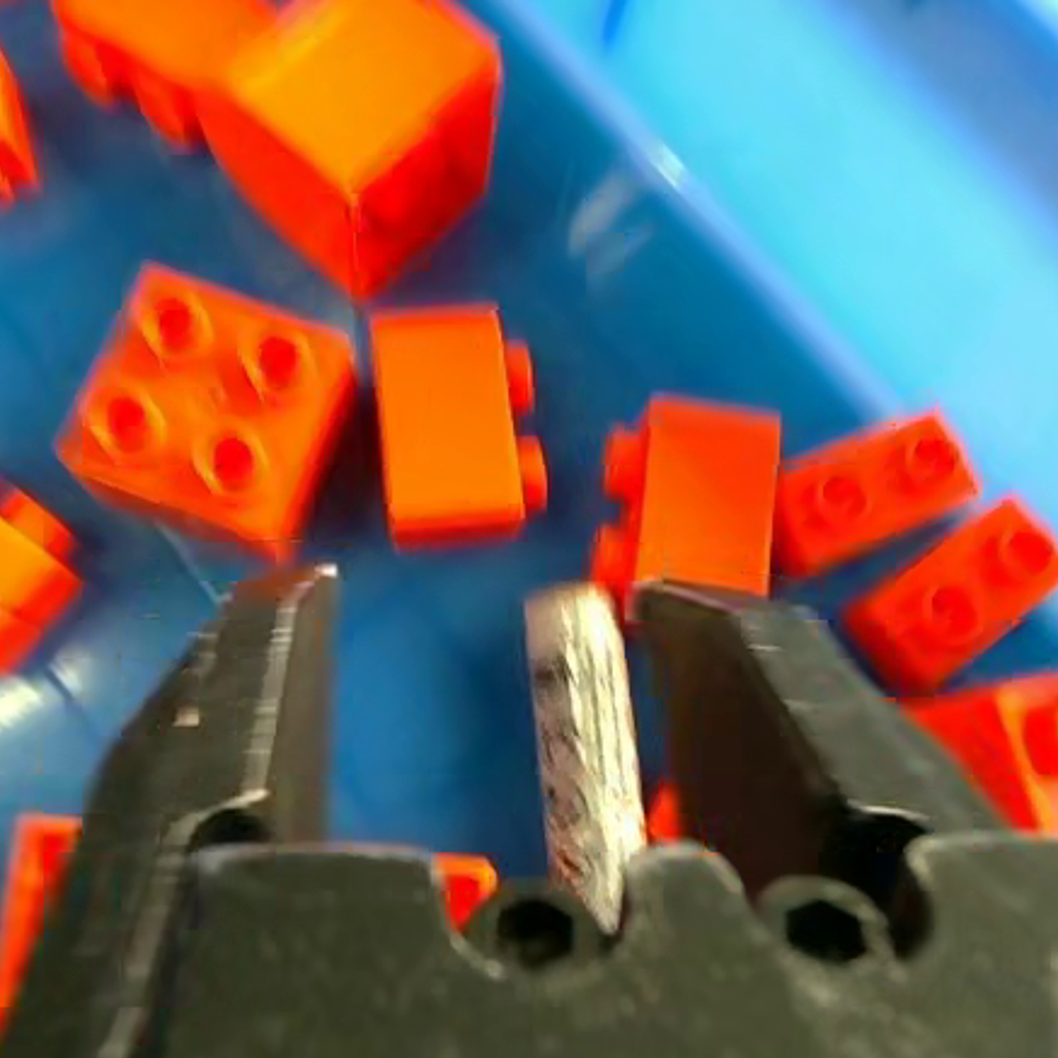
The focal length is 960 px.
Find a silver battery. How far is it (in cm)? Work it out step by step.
Pixel: (589, 768)
Edge pixels: (541, 762), (635, 753)
Span in the image = √((635 - 541)² + (762 - 753)²) = 94 px
Actual span ≈ 1.2 cm
Distance = focal length · actual span / span in the image = 960 · 1.2 / 94 = 12.3 cm
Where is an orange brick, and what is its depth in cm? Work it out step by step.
Pixel: (466, 478)
Edge pixels: (382, 431), (514, 419)
Span in the image = √((514 - 382)² + (431 - 419)²) = 133 px
Actual span ≈ 1.9 cm
Distance = focal length · actual span / span in the image = 960 · 1.9 / 133 = 13.7 cm
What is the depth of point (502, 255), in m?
0.159
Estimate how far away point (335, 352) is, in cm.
13.2
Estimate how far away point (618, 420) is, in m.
0.153
